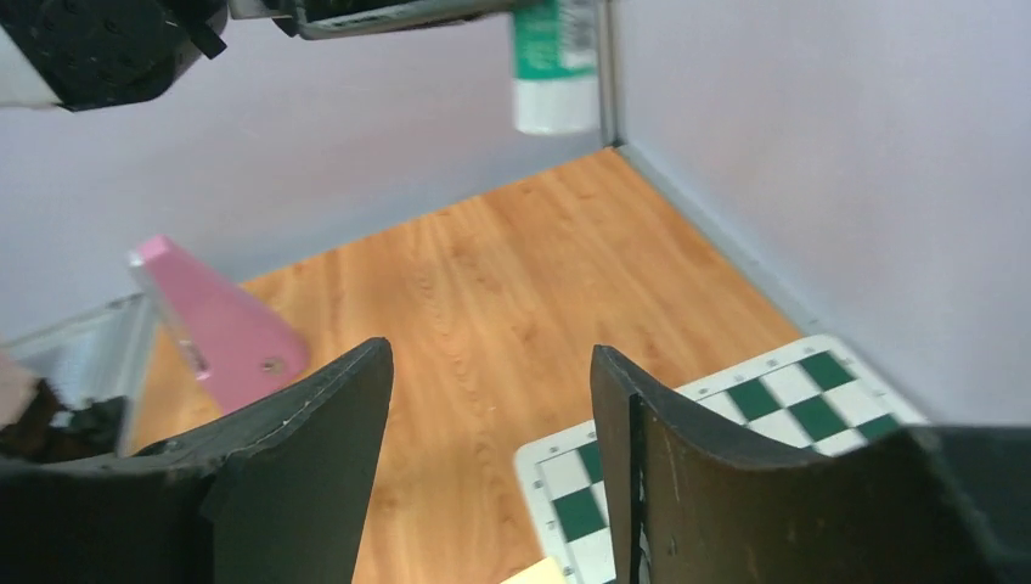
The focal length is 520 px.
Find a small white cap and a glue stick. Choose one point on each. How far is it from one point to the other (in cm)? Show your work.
Small white cap: pixel (556, 102), depth ≈ 11.7 cm
Glue stick: pixel (552, 24), depth ≈ 10.9 cm
Offset across the image ≈ 1.4 cm
Depth offset = 11.7 - 10.9 = 0.8 cm
Straight-line distance = √(offset across the image² + depth offset²) = √(1.4² + 0.8²) = 1.6 cm
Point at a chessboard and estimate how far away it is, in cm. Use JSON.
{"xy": [804, 394], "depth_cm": 46.6}
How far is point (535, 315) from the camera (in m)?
0.596
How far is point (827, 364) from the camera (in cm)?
48.1
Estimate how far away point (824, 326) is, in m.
0.514
